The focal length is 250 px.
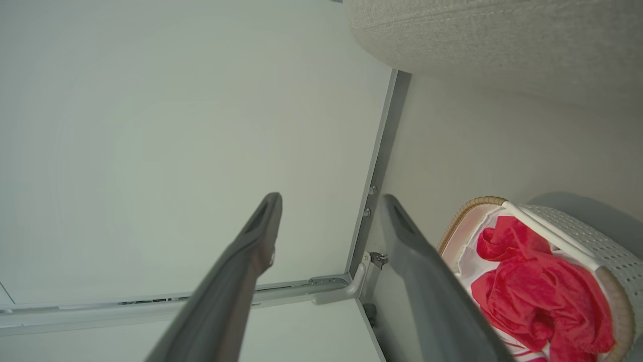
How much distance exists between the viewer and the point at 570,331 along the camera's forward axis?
0.843ft

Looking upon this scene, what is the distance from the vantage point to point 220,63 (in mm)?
608

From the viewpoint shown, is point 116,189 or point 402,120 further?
point 402,120

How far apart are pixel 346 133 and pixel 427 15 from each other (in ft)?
1.89

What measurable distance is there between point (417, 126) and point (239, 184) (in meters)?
0.57

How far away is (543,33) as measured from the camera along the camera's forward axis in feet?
0.43

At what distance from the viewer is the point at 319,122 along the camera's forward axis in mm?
740

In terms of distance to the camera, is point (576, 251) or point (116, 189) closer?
point (576, 251)

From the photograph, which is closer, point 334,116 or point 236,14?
point 236,14

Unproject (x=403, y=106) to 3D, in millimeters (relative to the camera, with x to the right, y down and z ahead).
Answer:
(261, -296, 802)

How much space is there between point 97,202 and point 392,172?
0.91 metres

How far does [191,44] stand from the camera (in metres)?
0.57

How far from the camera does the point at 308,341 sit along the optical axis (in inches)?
32.15

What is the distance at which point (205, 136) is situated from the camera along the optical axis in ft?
2.25

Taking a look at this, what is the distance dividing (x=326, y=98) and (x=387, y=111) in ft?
0.65

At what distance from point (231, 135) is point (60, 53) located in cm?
39.6

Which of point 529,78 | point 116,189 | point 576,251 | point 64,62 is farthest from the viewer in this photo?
point 116,189

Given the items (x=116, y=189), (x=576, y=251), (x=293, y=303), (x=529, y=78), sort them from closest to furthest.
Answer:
1. (x=529, y=78)
2. (x=576, y=251)
3. (x=116, y=189)
4. (x=293, y=303)

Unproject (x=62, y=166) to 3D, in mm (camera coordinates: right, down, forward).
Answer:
(-662, -79, 598)

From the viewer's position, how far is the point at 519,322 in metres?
0.32

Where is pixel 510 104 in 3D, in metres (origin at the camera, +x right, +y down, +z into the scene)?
(0.359, -0.180, 0.466)

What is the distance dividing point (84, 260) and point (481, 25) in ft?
3.61

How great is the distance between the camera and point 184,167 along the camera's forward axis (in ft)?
2.33
